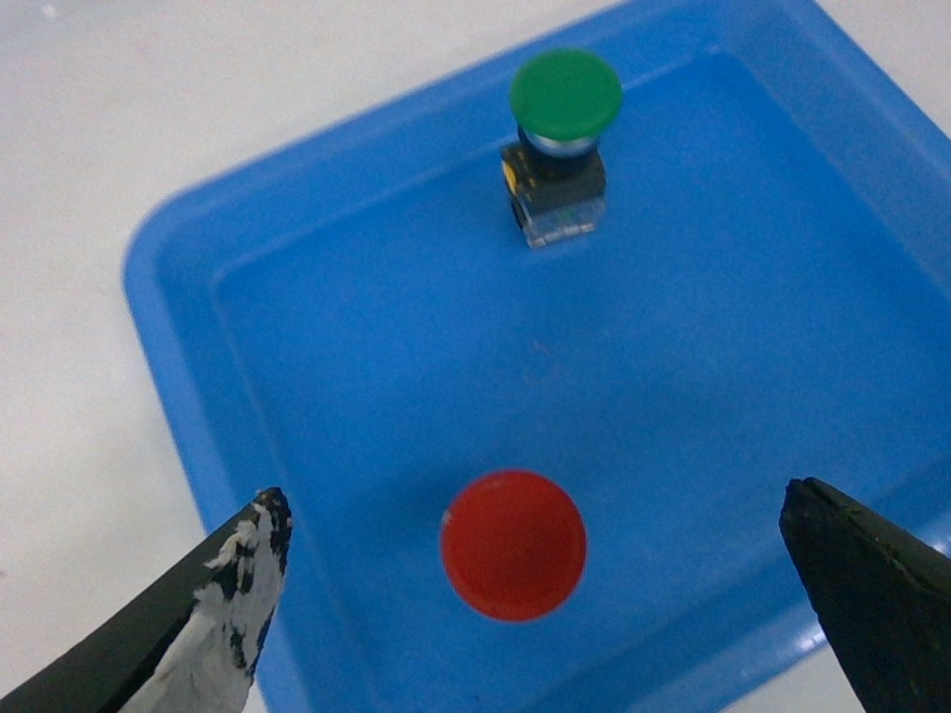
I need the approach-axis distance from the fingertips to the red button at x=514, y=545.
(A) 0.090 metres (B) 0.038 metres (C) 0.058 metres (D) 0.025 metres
(B) 0.038 metres
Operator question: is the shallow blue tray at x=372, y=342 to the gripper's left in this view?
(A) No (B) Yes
(B) Yes
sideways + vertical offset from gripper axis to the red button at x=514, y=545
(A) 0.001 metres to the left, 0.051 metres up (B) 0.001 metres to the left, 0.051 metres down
(B) 0.001 metres to the left, 0.051 metres down
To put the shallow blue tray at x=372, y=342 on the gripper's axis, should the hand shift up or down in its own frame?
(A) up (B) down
(B) down
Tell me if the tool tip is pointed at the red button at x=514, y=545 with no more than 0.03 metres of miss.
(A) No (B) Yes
(A) No
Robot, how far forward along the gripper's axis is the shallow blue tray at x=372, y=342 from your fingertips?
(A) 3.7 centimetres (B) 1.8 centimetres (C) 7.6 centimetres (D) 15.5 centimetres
(D) 15.5 centimetres
